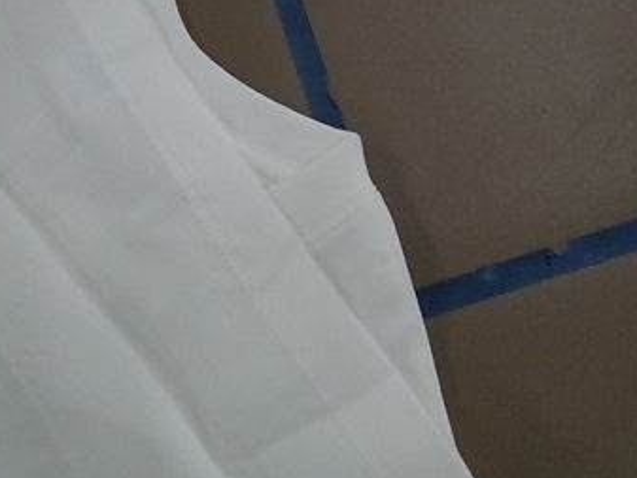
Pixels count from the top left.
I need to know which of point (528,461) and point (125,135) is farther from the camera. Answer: point (125,135)
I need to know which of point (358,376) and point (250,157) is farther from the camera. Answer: point (250,157)
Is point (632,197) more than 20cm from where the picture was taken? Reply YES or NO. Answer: YES
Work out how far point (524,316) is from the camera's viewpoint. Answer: approx. 25.7cm
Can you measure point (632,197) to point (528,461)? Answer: approx. 8.8cm
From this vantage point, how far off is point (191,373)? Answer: approx. 26.4cm
